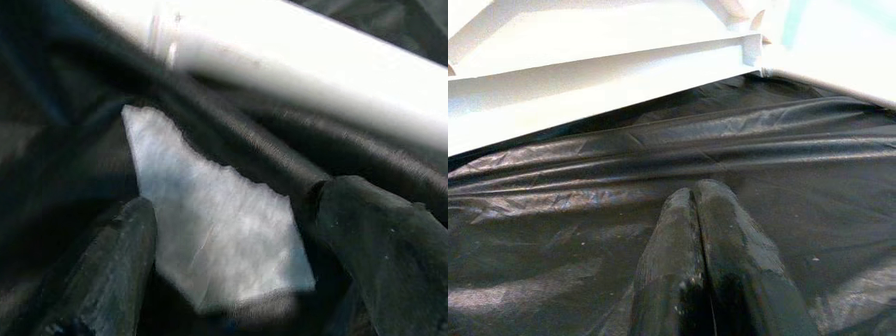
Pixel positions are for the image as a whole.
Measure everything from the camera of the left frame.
estimated depth of the point at (x=22, y=178) - 3.9 inches
distance camera to the point at (x=411, y=27) - 10.0 inches
measured depth of the point at (x=237, y=241) - 4.3 inches
the point at (x=9, y=219) camera depth - 3.7 inches
straight-line distance the point at (x=22, y=178) to the point at (x=237, y=241) - 2.6 inches
